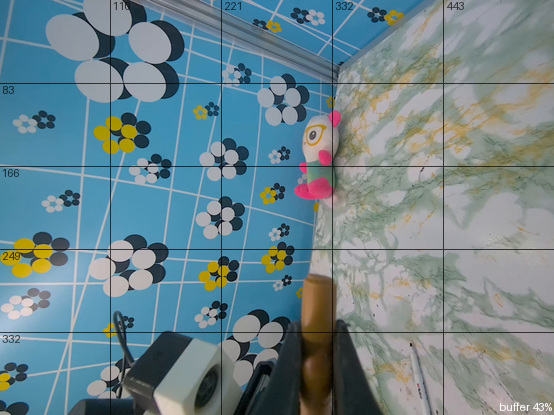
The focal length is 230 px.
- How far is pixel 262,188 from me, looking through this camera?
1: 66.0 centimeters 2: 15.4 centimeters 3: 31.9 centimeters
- 1
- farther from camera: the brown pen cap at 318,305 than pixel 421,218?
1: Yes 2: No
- 2
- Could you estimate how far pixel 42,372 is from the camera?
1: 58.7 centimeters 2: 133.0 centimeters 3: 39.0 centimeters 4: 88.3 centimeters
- 1
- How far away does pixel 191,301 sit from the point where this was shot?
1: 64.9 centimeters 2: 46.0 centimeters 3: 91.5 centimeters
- 1
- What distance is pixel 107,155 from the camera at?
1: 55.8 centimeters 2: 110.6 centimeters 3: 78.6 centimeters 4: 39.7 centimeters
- 1
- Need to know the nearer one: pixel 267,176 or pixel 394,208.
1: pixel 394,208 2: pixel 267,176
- 1
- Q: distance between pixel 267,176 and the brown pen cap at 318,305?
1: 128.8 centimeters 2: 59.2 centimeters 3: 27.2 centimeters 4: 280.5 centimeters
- 2
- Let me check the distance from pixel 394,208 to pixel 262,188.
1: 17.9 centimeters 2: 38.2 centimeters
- 2
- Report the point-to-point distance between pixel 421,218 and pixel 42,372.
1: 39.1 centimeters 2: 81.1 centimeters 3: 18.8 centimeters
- 2
